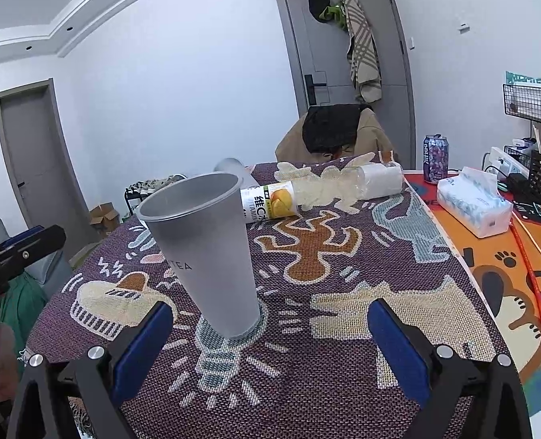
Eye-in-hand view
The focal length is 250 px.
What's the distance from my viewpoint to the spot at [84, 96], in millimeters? approx. 1795 mm
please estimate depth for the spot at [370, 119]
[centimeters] approx. 89.1 cm
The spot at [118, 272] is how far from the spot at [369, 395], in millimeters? approx. 422 mm
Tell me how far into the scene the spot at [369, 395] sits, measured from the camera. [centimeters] approx. 14.7 cm
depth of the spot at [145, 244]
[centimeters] approx. 45.3 cm
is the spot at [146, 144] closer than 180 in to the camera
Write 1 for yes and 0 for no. 1
